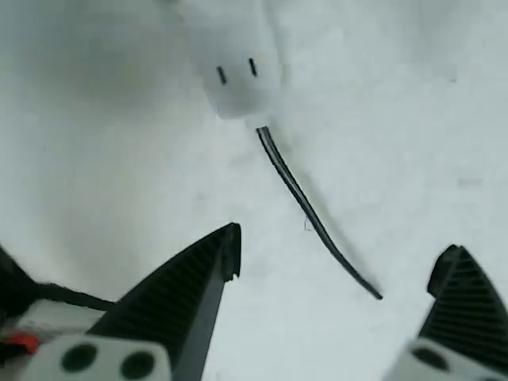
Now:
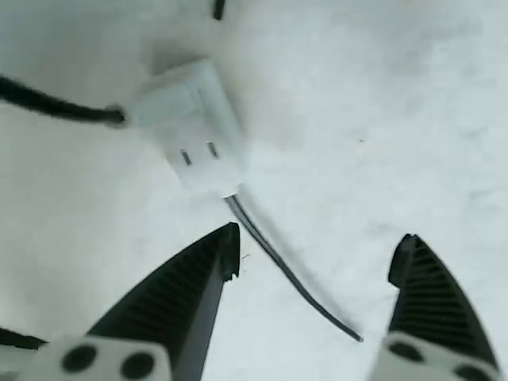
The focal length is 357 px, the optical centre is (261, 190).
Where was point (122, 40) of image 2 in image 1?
out of view
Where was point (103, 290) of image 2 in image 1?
[157, 258]
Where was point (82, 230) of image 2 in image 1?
[139, 196]
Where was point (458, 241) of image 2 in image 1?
out of view
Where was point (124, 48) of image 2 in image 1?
out of view
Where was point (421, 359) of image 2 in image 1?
on the gripper
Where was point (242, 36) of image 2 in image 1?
out of view
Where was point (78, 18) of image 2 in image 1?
out of view
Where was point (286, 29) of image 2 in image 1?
out of view
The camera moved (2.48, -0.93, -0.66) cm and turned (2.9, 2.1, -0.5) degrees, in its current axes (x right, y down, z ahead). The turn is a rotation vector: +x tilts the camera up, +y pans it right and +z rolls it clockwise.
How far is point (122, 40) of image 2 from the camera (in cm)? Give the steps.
Match in image 1: out of view, so can't triangulate
Depth ≈ 14.0 cm
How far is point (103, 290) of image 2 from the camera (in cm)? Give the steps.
Match in image 1: (157, 258)
Lens distortion: small
Without the rotation = (157, 258) rotated by (-2.9, -2.1, 0.5) degrees = (141, 277)
Disparity in x = 141 − 103 = 38 px
Pixels from centre = 141 − 261 = -120 px
Depth = (focal length × move right − pixels from centre × move ahead) / disparity = (357 × 2.48 − (-120) × (-0.66)) / 38 = (885.36 − 79.2) / 38 = 806.16 / 38 = 21.2 cm
